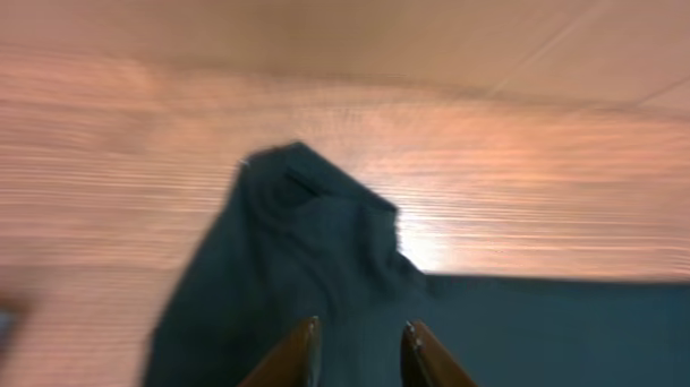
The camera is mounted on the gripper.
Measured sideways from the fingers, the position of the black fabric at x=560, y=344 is 17 centimeters right.
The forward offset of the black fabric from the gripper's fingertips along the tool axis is 16 centimeters.
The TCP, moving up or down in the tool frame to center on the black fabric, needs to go 18 centimeters down.
